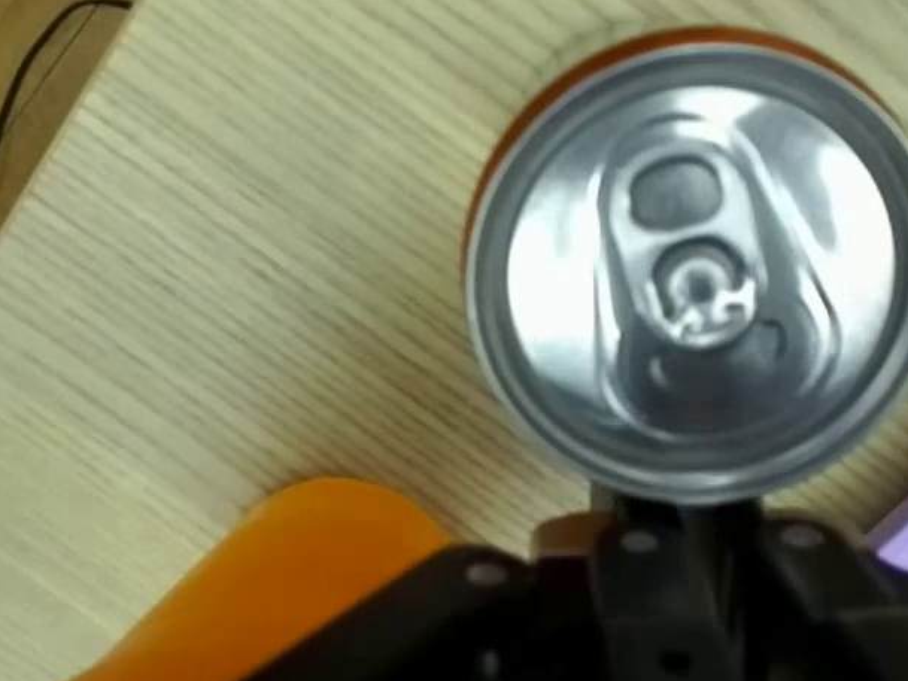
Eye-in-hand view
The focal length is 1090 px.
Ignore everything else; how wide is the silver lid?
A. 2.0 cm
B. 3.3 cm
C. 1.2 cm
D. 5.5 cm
D.
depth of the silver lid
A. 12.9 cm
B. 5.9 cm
A.
